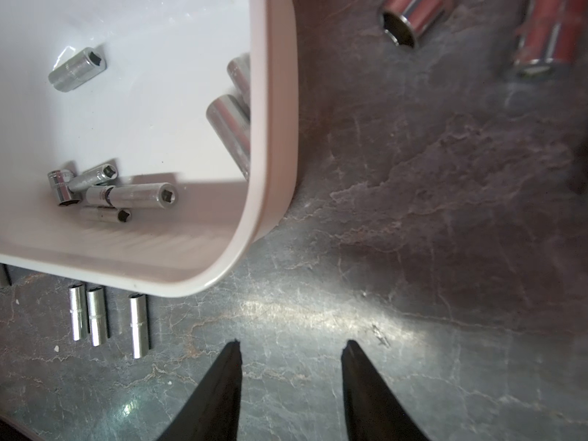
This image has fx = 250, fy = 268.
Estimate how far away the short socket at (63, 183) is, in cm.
20.8
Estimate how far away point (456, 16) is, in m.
0.11
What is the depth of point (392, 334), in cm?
13.1
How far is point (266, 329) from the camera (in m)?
0.16
